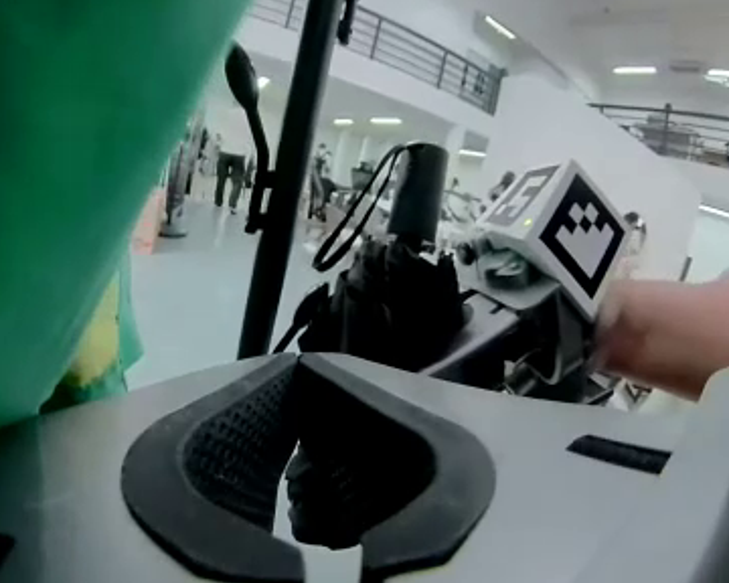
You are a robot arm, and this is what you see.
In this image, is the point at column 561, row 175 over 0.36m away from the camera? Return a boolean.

False

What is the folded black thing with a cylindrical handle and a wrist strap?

A folded umbrella

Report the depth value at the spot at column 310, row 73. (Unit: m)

0.150m

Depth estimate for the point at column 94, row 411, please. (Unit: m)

0.062m

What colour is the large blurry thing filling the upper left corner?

Green

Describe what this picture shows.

A wrist or gripper camera looks past dark, textured gripper jaws at a folded black item with a strap, a cube with printed markers and someone's arm, in a large bright indoor space with people in the background.

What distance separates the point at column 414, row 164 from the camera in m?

0.189m

